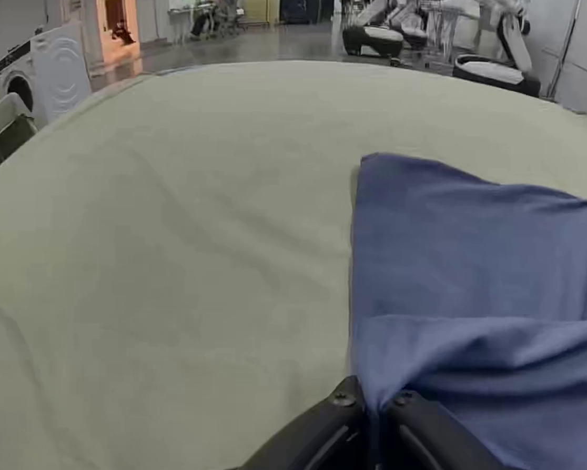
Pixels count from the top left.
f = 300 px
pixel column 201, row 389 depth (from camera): 141 mm
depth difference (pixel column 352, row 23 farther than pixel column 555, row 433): 2850 mm
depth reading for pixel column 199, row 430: 124 mm
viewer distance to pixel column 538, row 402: 100 mm
